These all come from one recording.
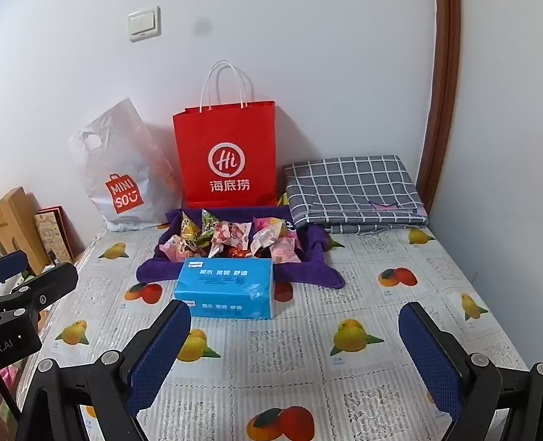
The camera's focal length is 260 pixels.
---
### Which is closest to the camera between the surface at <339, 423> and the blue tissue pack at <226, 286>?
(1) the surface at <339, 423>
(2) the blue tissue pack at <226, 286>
(1)

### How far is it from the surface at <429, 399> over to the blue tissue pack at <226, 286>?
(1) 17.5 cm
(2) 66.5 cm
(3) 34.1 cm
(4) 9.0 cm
(3)

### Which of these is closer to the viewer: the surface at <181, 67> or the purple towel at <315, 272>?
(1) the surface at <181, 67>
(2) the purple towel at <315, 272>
(2)

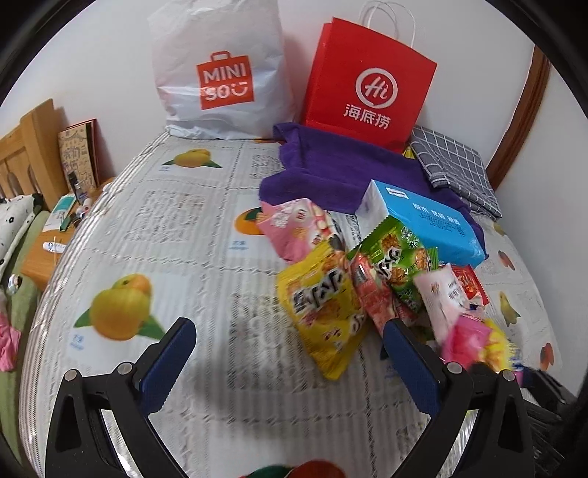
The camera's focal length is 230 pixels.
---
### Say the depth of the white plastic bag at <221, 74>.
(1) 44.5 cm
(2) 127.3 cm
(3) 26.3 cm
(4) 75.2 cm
(3)

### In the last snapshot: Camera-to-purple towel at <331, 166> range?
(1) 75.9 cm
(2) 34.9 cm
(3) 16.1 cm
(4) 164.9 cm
(2)

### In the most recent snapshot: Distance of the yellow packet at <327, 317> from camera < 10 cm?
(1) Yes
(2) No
(2)

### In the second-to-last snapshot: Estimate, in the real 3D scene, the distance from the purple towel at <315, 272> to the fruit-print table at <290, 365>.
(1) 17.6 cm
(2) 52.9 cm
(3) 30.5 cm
(1)

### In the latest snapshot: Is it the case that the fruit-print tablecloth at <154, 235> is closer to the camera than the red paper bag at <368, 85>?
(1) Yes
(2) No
(1)

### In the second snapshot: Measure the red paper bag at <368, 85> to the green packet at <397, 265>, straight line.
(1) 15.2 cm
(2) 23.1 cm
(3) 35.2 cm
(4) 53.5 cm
(3)

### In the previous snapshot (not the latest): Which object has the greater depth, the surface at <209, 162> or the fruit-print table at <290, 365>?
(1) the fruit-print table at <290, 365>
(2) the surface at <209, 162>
(2)

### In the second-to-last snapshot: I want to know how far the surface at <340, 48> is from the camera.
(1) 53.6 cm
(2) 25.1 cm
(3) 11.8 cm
(1)

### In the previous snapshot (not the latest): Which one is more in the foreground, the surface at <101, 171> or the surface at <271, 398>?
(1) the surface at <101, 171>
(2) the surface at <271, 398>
(2)

